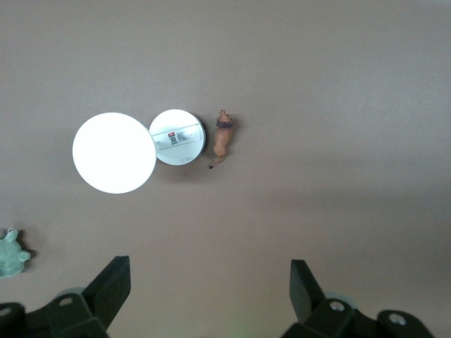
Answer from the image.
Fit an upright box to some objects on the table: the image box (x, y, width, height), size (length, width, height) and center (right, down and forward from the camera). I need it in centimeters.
brown toy animal: [209, 110, 24, 59], [12.0, 3.2, 7.3], [-0.8, -5.6, 57.0] cm

